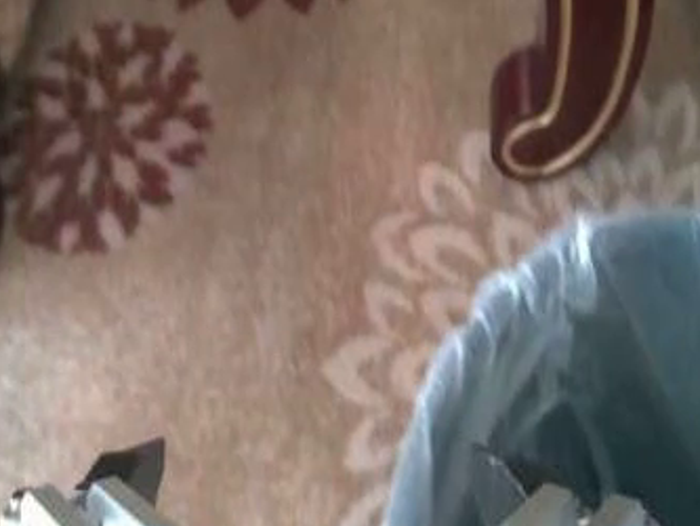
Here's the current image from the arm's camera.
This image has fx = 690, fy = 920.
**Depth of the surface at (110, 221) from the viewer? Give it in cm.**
56.7 centimeters

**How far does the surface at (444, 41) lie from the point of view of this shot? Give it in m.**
0.621 meters

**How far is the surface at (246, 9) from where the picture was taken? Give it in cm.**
65.1 centimeters

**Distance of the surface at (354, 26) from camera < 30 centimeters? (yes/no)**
No

